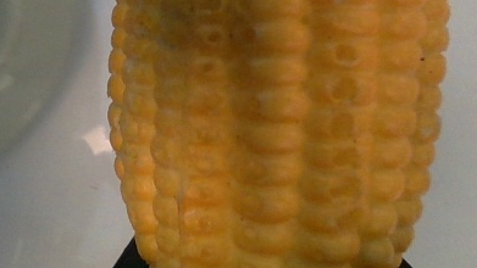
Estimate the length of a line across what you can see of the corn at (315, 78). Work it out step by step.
Physical span: about 4.8 cm
Endpoints: (109, 67), (438, 85)
Apparent span = sqrt((438 - 109)^2 + (85 - 67)^2) = 329 px
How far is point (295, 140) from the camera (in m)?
0.061
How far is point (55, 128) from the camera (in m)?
0.327
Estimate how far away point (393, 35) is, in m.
0.062
